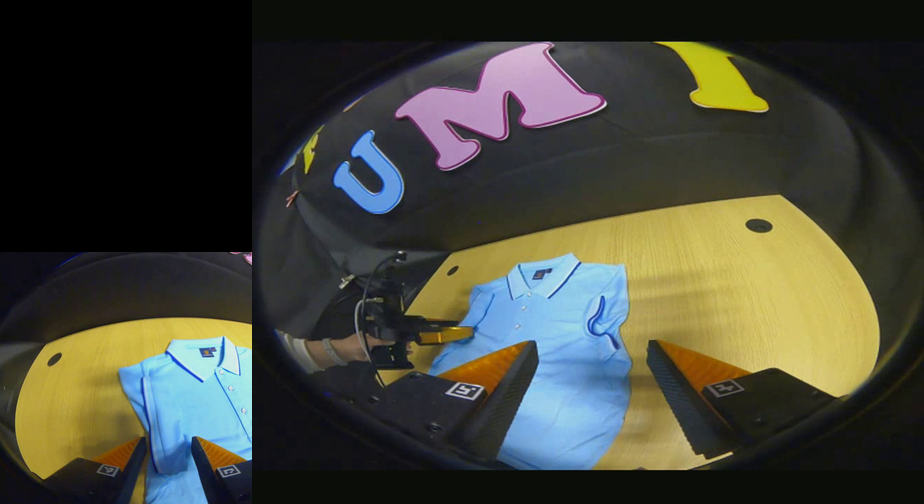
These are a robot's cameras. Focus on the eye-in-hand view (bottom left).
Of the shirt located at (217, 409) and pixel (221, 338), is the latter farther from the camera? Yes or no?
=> yes
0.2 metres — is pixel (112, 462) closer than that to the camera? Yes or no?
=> yes
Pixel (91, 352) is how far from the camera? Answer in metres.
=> 0.305 metres
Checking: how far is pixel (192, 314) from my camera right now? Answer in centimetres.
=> 30.5 centimetres
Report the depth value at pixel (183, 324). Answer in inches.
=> 12.0 inches
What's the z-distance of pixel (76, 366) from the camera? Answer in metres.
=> 0.286 metres
